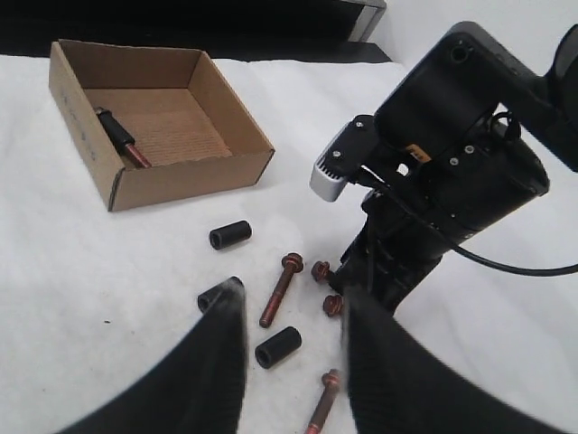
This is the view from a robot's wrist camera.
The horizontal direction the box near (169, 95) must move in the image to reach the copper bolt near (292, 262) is right.
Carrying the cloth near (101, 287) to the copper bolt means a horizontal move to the right in the frame.
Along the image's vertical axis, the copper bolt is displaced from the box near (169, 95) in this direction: down.
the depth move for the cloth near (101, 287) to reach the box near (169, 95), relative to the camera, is farther
